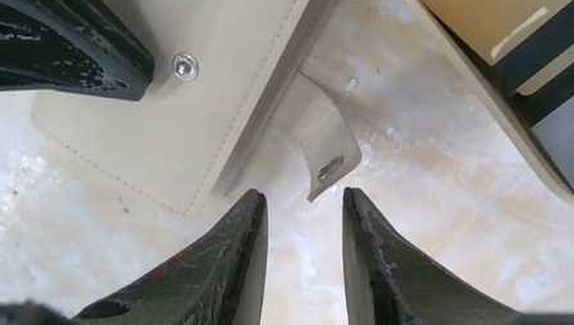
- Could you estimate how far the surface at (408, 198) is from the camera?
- approximately 0.21 m
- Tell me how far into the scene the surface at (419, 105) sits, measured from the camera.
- approximately 0.19 m
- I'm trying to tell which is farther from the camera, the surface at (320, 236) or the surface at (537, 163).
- the surface at (320, 236)
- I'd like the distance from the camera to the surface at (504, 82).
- approximately 0.16 m
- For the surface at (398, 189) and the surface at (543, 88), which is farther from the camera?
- the surface at (398, 189)
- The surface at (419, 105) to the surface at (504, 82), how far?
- approximately 0.03 m
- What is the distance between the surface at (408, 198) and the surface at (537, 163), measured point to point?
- approximately 0.07 m
